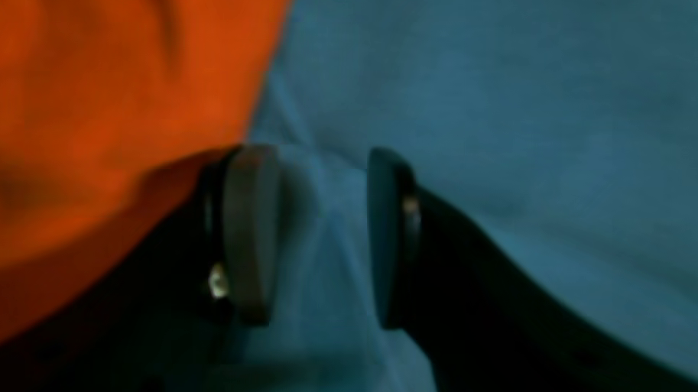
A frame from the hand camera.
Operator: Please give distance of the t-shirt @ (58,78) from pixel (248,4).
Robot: 5.6cm
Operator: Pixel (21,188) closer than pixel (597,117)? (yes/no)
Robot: yes
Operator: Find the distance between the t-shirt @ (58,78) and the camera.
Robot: 10.9cm
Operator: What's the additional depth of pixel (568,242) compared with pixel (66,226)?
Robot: 3.1cm
